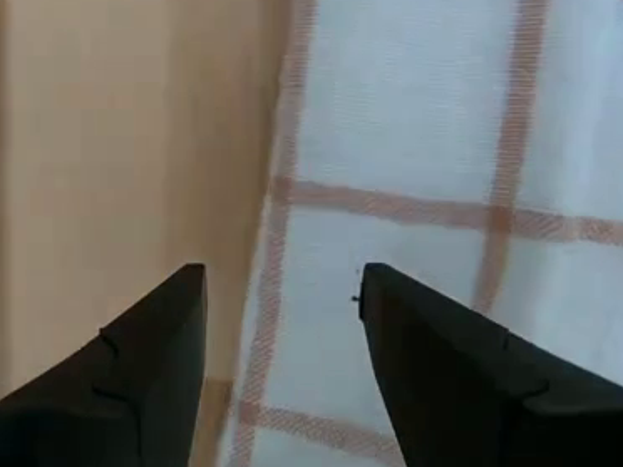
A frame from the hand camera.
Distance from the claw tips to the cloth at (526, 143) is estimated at 87 mm.
